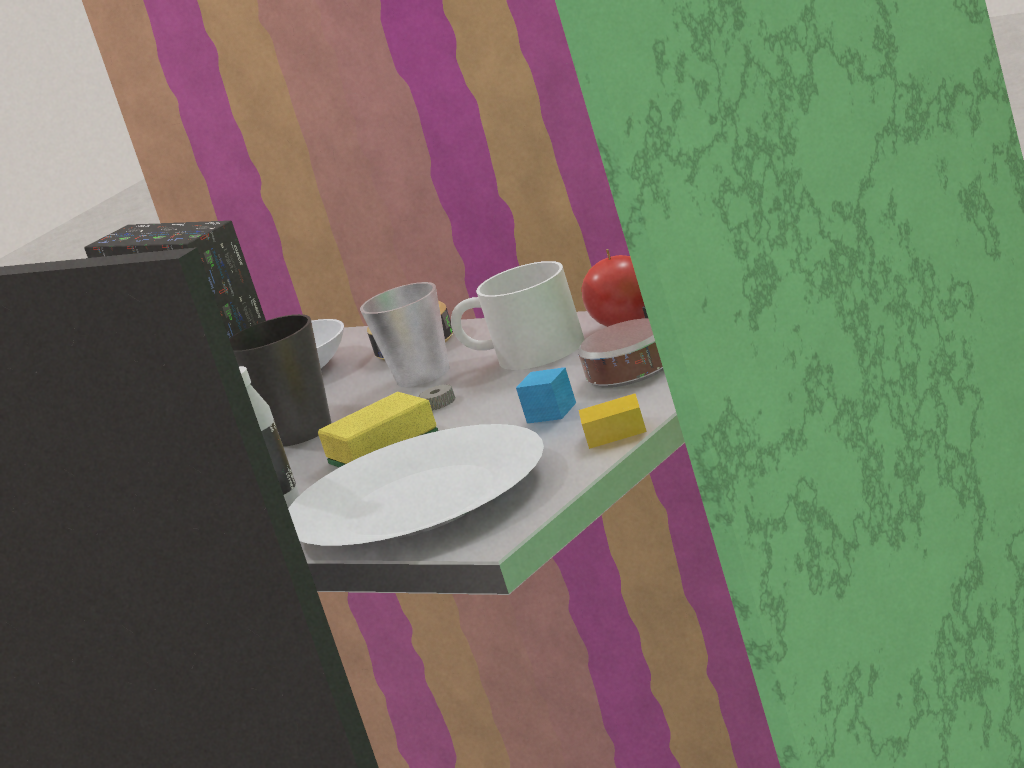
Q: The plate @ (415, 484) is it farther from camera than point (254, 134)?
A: no
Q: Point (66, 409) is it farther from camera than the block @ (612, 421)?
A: no
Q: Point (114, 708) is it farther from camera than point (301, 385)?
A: no
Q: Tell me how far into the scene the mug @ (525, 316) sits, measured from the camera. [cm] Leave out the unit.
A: 248
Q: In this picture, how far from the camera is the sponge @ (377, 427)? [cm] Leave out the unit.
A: 236
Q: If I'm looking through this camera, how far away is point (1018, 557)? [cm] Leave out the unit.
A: 224
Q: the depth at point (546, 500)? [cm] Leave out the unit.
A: 216
